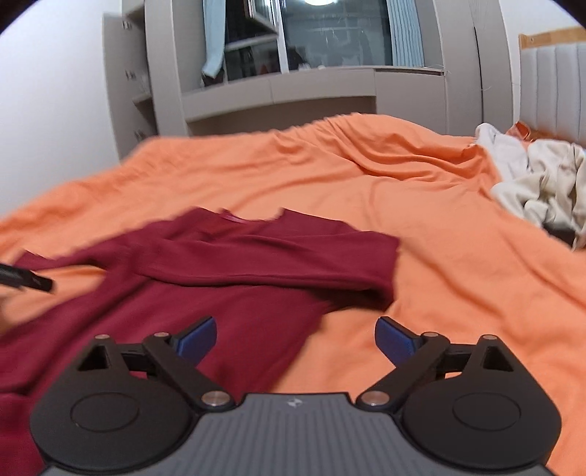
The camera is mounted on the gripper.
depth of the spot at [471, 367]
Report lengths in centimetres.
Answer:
6.4 centimetres
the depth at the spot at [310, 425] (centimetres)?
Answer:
4.8 centimetres
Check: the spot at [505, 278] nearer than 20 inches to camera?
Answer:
yes
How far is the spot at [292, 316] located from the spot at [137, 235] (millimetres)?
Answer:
373 millimetres
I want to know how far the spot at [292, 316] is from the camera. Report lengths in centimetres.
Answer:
23.7 centimetres
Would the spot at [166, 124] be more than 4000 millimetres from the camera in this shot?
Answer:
no
